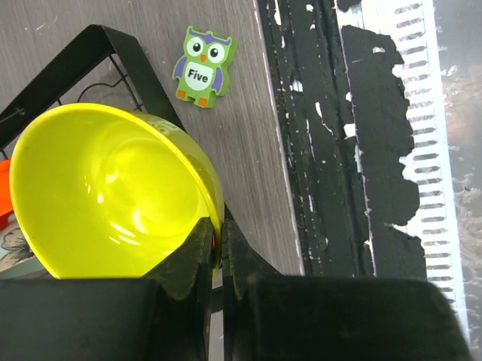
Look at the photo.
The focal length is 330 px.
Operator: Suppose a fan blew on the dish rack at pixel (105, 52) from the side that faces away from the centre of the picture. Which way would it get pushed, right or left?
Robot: right
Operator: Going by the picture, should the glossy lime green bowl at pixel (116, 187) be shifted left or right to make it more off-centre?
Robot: left
